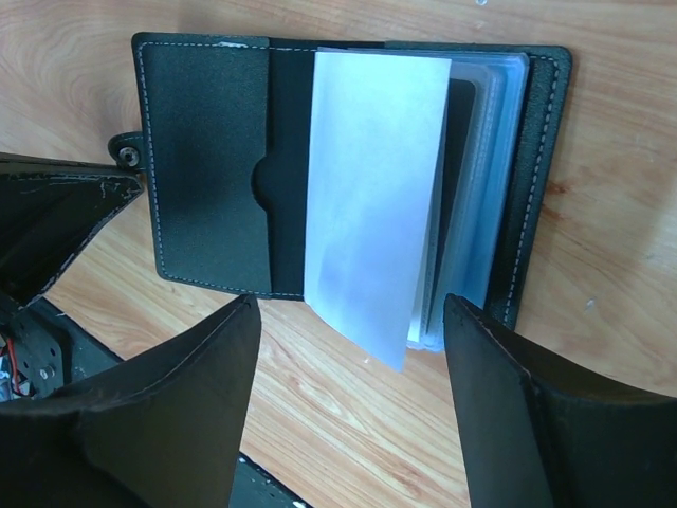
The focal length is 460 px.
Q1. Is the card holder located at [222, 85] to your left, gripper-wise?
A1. yes

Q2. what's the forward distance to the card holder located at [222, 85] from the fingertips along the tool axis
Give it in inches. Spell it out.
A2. three inches

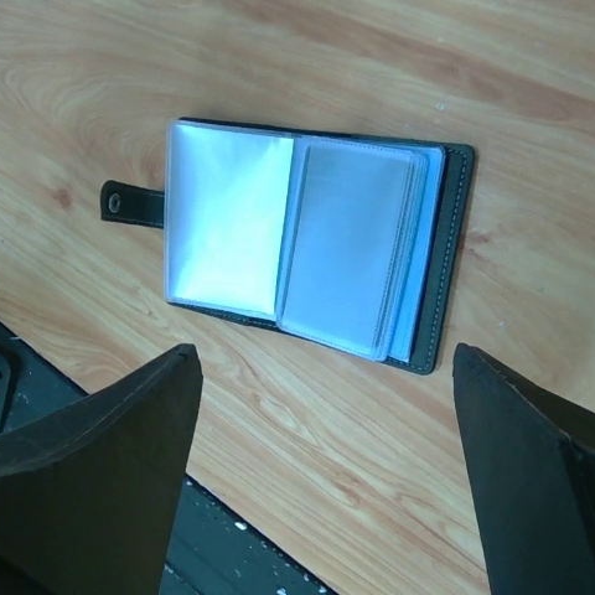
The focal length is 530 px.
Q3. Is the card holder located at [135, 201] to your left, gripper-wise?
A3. yes

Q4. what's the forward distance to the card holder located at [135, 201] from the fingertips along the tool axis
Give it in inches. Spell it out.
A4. six inches

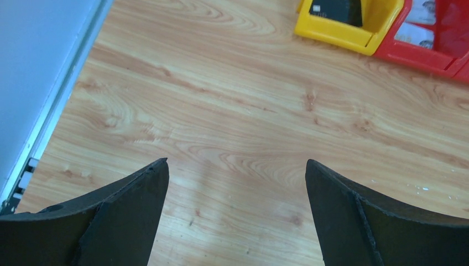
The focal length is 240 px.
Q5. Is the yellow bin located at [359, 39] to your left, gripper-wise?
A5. no

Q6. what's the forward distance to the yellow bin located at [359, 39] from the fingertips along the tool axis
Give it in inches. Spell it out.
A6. nine inches

